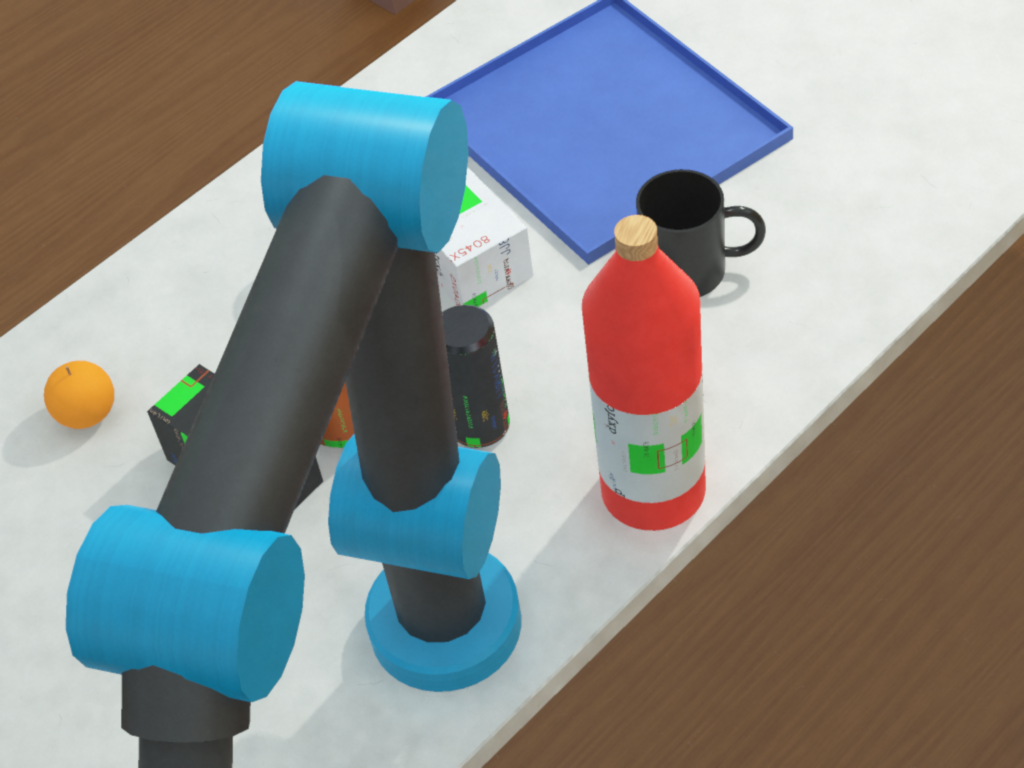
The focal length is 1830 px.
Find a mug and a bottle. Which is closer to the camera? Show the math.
Mug: pixel (689, 209), depth ≈ 167.4 cm
Bottle: pixel (646, 382), depth ≈ 135.5 cm
Comparison: 135.5 < 167.4
Answer: bottle
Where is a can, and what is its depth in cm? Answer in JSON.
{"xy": [475, 376], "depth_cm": 149.9}
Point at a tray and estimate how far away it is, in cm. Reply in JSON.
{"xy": [605, 120], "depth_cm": 181.5}
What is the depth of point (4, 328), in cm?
298.6
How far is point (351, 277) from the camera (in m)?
1.067
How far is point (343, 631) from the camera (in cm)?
147.4
